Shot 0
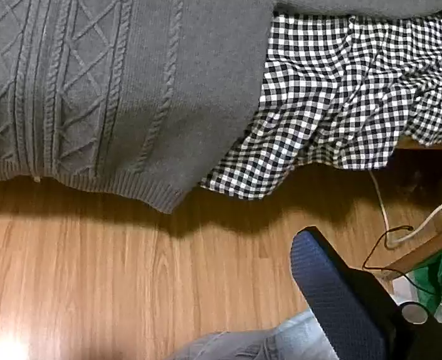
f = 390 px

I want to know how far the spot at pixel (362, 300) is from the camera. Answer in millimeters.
approx. 96mm
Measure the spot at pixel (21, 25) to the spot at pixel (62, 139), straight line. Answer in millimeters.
approx. 154mm
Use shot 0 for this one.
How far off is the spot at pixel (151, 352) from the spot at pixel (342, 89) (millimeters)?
approx. 565mm
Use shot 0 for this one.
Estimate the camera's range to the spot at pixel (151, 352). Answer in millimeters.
approx. 691mm
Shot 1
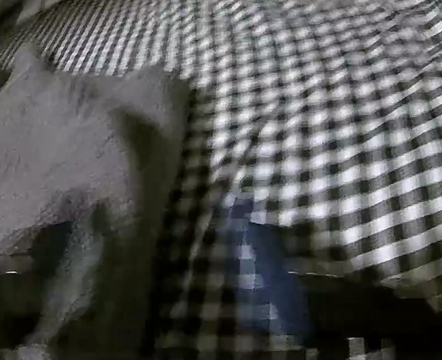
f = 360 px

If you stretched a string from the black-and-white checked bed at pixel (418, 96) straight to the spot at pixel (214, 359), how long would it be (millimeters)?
approx. 171mm
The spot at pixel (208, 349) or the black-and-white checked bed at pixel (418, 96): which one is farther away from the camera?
the black-and-white checked bed at pixel (418, 96)
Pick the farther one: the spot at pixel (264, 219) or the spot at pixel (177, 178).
the spot at pixel (177, 178)
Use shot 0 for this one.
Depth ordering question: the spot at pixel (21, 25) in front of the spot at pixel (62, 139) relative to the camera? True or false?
true
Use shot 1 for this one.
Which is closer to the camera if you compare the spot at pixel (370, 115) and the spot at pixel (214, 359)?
the spot at pixel (214, 359)
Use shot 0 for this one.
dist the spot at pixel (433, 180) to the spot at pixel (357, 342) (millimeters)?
approx. 1187mm
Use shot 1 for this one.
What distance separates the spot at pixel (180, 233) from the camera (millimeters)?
approx. 185mm
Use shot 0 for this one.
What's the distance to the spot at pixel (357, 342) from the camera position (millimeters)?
approx. 94mm
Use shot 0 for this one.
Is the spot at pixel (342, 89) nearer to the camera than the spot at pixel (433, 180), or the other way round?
the spot at pixel (342, 89)
